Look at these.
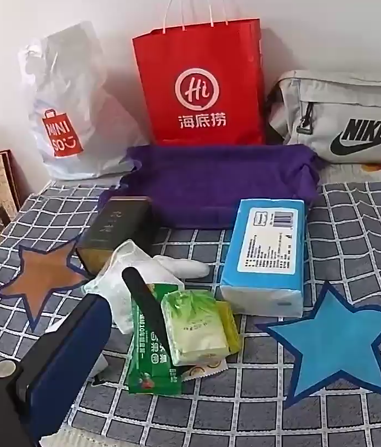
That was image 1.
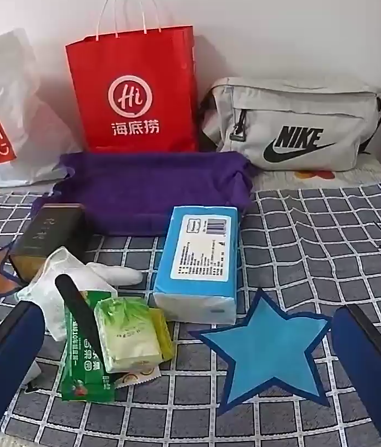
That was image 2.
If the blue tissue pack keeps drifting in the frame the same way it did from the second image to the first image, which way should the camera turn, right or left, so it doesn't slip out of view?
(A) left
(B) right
(B)
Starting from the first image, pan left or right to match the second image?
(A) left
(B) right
(B)
